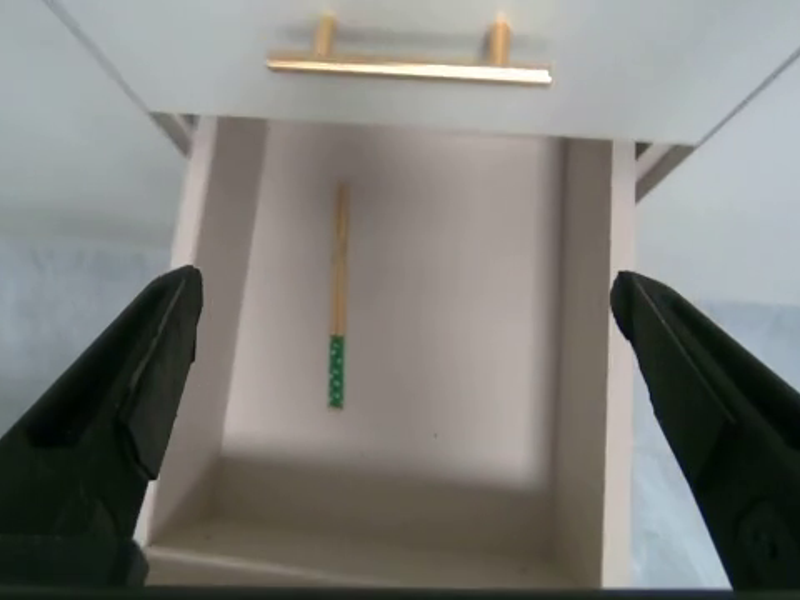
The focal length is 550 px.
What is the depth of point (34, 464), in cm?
7.2
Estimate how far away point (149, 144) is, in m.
0.43
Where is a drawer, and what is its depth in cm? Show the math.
Location: (660, 60)
Opposite edges: (117, 71), (774, 71)
Apparent size = 774 − 117 = 657 px
True size ≈ 38.7 cm
Depth = focal length × true size / apparent size = 550 × 38.7 / 657 = 32.4 cm
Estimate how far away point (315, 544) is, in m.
0.46
